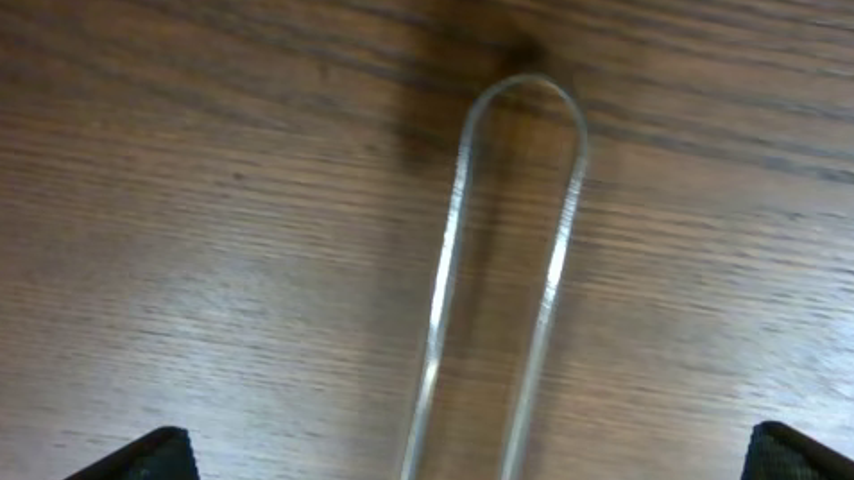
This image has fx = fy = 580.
[request] Is the slim shiny metal utensil at 469,133 positioned less than 5 centimeters from the arm's fingertips? Yes or no?
[reply] No
